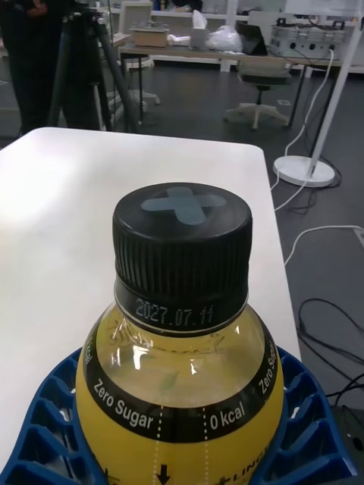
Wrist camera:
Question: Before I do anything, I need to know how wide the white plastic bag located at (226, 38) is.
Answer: about 24.1 cm

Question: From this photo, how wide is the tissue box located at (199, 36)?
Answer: about 12.9 cm

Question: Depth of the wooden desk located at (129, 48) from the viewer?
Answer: about 216.8 cm

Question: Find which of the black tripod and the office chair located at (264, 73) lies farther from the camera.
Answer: the office chair

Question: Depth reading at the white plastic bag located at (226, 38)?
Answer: about 220.2 cm

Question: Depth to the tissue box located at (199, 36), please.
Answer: about 225.6 cm

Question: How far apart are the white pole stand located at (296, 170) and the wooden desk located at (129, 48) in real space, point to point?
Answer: about 152.0 cm

